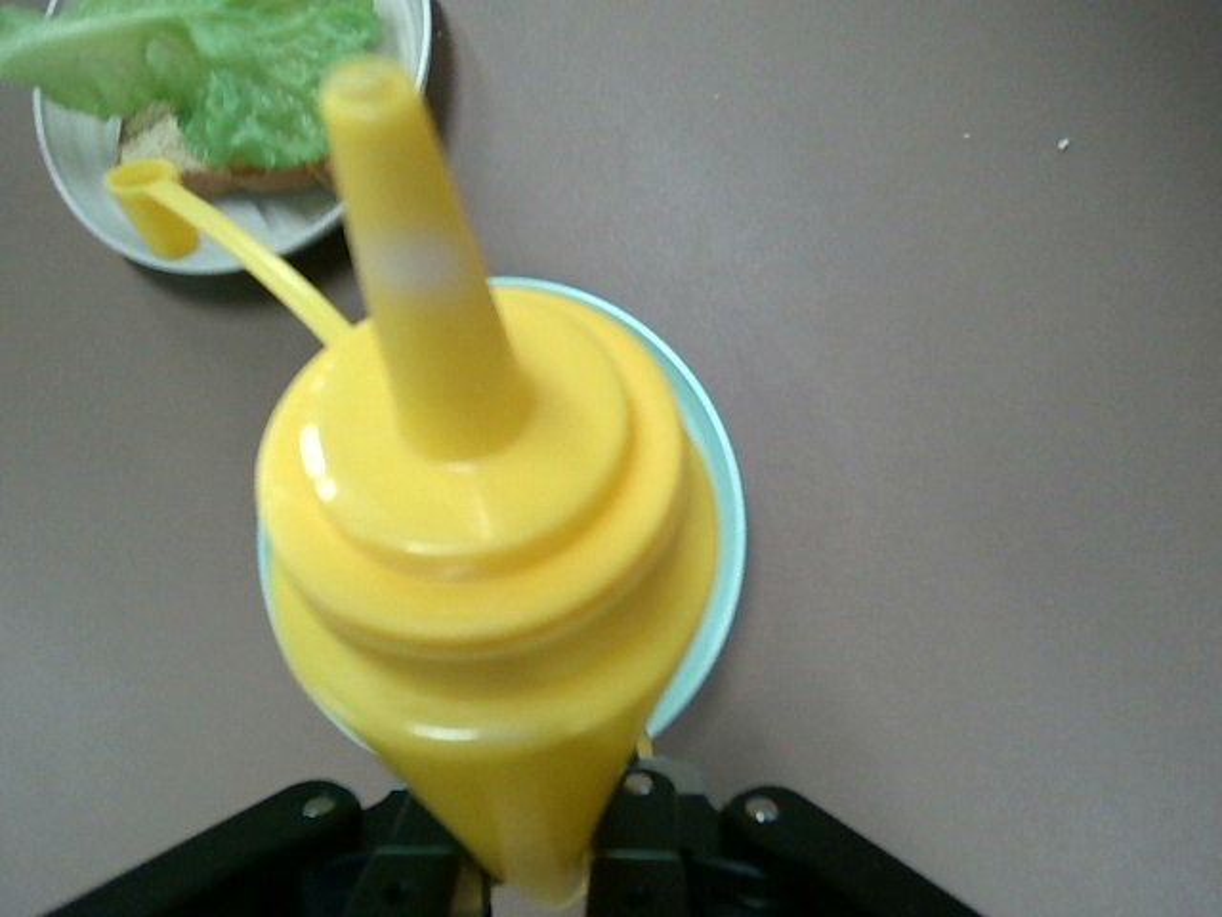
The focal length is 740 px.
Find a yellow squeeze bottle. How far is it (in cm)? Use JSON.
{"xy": [489, 520], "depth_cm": 5.8}
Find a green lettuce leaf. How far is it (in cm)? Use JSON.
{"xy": [239, 67], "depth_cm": 30.2}
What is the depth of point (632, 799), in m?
0.11
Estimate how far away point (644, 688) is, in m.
0.07
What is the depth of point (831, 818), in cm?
10.8
